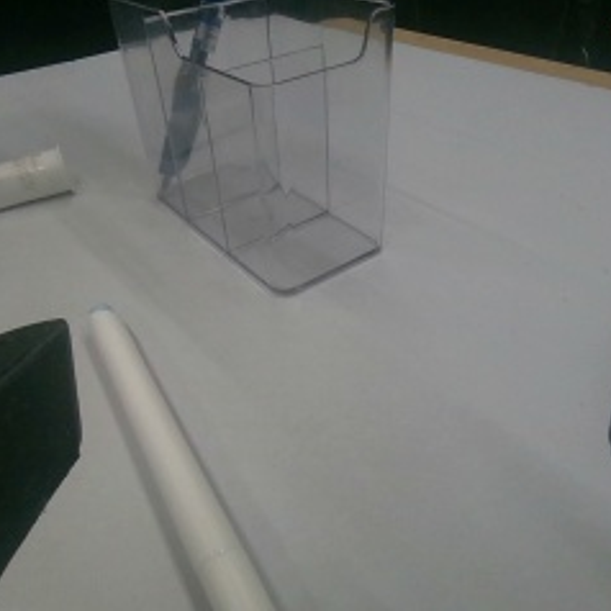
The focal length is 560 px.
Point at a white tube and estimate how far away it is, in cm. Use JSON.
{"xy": [211, 545], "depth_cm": 14.1}
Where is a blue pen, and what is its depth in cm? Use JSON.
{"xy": [186, 114], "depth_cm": 22.8}
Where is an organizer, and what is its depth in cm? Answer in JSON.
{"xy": [232, 91], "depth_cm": 18.8}
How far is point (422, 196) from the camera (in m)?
0.292
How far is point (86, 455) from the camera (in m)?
0.176
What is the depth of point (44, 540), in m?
0.154
